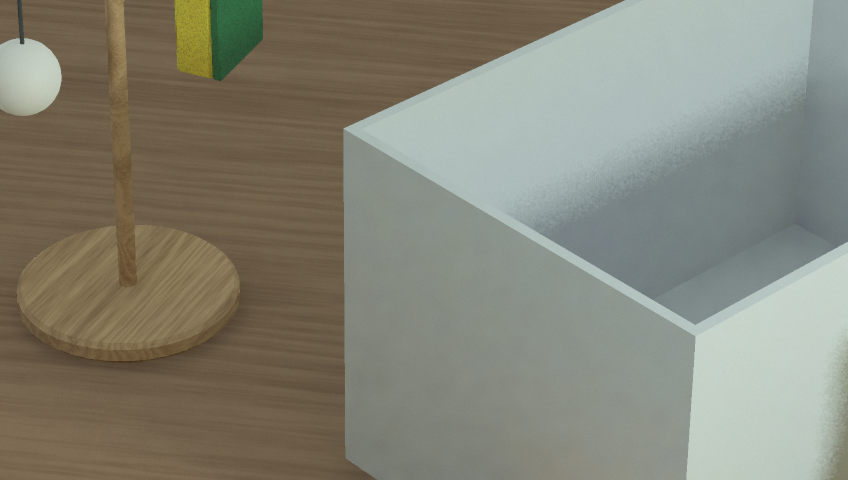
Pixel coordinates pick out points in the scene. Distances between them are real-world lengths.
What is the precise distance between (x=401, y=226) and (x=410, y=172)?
0.124 feet

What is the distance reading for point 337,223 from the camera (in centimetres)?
205.5

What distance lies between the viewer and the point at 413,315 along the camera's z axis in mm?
1743

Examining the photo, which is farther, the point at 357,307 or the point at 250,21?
the point at 250,21

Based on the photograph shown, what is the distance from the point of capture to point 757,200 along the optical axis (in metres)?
2.014

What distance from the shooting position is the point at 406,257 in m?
1.728

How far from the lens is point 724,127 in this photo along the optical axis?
1957mm

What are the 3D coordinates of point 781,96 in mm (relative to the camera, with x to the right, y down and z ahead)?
(220, -88, 1985)

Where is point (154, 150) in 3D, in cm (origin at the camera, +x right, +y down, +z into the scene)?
(-17.7, -5.9, 212.8)

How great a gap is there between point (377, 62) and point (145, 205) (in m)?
0.236

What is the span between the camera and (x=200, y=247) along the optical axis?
200.5cm

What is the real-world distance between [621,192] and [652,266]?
0.239ft

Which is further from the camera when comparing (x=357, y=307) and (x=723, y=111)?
(x=723, y=111)

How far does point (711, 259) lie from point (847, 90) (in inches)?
5.32

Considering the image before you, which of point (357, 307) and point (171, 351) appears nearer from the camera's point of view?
point (357, 307)

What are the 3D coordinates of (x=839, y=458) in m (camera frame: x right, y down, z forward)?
(0.220, 0.116, 1.710)

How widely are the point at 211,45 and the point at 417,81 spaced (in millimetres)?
286

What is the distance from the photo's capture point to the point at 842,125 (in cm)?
198.7

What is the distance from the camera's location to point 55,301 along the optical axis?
1954 millimetres

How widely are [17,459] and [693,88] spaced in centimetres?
45.3

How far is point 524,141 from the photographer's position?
182.9 centimetres
